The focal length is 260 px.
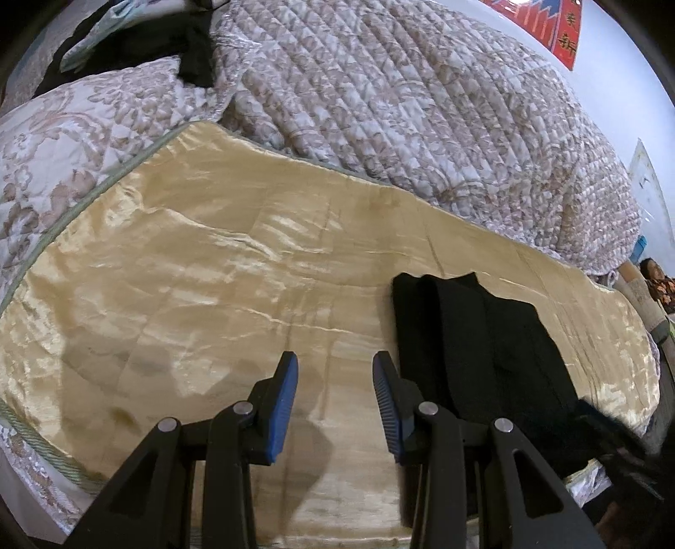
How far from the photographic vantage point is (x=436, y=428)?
0.210 ft

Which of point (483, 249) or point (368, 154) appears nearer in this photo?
point (483, 249)

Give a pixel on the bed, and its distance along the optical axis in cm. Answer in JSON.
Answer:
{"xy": [211, 262], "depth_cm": 19.9}

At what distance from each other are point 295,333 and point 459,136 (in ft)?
1.574

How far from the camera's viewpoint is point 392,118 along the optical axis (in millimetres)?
389

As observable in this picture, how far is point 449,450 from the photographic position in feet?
0.179

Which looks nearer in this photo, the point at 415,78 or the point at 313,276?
the point at 313,276

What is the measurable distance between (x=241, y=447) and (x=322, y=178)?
1.277 ft

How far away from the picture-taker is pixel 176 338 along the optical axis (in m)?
0.143

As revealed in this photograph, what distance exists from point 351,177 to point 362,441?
0.400 meters

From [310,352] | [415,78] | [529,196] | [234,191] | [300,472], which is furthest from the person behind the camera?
[529,196]

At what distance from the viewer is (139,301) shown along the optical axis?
147mm

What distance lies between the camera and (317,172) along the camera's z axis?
38.9cm

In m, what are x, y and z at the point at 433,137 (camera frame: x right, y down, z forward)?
(0.191, -0.292, 0.408)

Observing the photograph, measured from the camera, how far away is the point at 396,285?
22.8cm

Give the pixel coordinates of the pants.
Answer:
(477, 354)

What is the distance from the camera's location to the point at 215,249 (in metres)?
0.210

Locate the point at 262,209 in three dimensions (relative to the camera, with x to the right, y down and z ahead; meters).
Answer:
(-0.079, -0.089, 0.269)

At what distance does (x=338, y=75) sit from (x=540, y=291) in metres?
0.519
